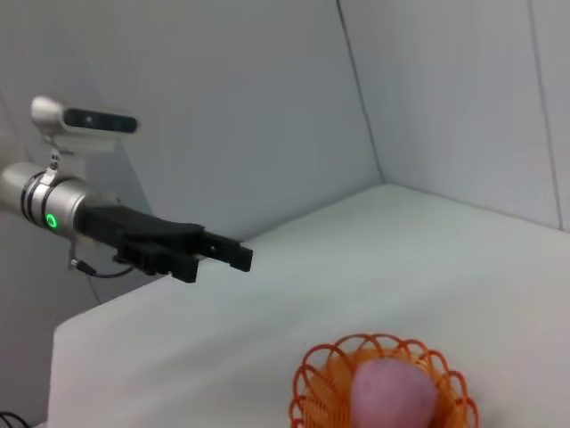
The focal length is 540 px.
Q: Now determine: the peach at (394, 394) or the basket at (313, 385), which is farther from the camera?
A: the basket
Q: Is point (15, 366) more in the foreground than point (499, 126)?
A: no
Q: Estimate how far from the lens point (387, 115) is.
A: 90.4 cm or so.
